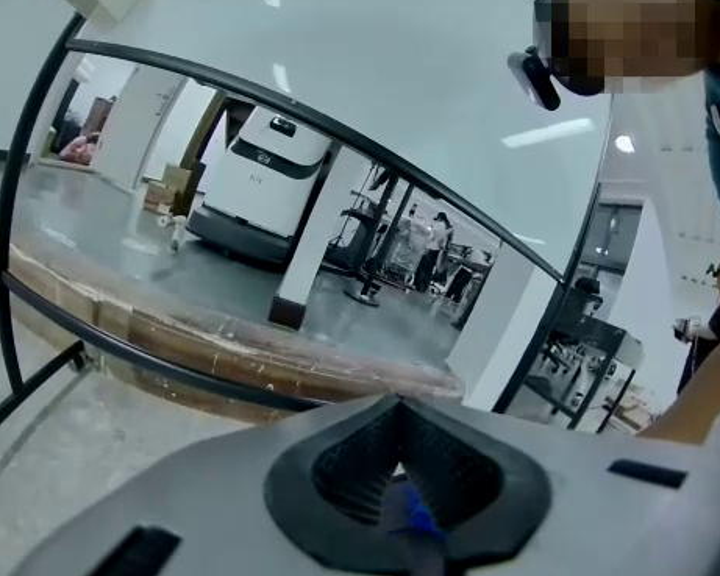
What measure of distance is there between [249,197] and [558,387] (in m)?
2.278

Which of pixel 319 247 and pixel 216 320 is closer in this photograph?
pixel 216 320

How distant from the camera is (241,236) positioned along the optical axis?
128.6cm

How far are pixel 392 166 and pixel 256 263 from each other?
1236 mm

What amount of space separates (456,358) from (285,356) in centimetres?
79.5

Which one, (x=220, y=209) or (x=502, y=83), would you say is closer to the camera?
(x=502, y=83)

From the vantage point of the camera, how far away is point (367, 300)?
1.716 m

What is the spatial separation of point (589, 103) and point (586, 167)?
0.659 ft

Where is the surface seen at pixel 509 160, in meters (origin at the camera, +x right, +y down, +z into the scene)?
(0.274, -0.243, 0.353)

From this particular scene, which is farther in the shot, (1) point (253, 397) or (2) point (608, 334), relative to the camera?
(2) point (608, 334)

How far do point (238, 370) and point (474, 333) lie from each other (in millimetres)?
960

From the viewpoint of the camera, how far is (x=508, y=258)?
3.092 ft

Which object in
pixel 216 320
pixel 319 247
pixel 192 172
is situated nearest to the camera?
pixel 216 320

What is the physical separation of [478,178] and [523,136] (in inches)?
6.25

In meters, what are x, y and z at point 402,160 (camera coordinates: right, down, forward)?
(0.058, -0.190, 0.317)

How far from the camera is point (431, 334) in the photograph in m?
1.564

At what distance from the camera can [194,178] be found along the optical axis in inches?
70.40

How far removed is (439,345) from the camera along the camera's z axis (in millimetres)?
1380

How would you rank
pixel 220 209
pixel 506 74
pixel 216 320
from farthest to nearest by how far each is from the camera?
pixel 220 209, pixel 216 320, pixel 506 74

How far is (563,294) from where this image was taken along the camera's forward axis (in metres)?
0.480

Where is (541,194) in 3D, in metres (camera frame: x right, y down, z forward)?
(0.376, -0.200, 0.388)

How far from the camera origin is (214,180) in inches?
49.16

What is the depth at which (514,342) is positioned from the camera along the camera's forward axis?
0.871 m
